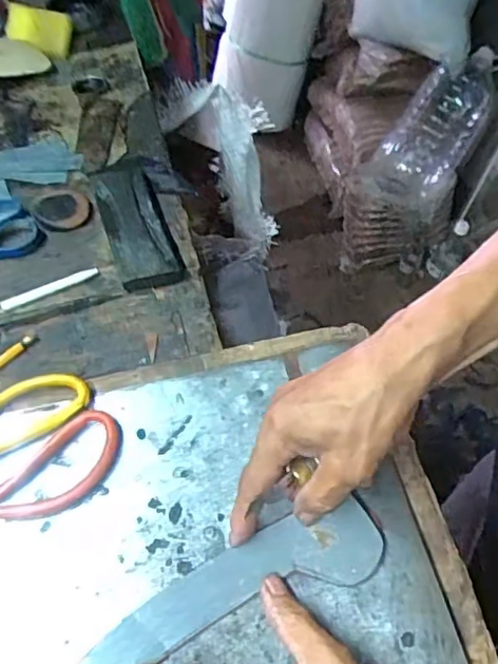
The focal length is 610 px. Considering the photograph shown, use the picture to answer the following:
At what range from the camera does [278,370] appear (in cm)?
44.3

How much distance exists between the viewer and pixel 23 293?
535 millimetres

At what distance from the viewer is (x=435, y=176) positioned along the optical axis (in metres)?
1.60

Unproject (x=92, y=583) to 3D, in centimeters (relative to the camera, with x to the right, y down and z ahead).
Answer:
(-9.5, 15.3, 37.4)

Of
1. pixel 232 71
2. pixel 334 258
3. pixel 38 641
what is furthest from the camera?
pixel 232 71

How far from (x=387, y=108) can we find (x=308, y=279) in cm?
57.0

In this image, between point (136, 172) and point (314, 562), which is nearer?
point (314, 562)

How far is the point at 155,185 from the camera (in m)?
0.63

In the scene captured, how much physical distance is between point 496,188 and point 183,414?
59.54 inches

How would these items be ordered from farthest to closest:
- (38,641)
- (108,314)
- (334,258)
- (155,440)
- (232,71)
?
1. (232,71)
2. (334,258)
3. (108,314)
4. (155,440)
5. (38,641)

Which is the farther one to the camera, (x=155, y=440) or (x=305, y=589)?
(x=155, y=440)

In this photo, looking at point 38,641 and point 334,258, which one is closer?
point 38,641

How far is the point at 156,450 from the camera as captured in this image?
420mm

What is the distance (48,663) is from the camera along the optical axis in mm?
350

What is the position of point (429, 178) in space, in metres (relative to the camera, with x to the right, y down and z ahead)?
(0.480, -0.405, 1.599)

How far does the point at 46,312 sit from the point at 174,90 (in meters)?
0.55

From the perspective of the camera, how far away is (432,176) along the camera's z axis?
5.237 ft

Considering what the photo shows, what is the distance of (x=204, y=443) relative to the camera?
41.9 cm

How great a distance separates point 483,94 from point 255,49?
941mm

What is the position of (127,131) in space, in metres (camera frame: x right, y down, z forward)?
(-0.137, -0.227, 0.697)

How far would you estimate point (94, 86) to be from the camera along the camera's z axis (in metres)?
0.76

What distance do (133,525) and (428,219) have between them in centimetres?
141.5

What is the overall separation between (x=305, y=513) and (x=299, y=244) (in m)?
1.46
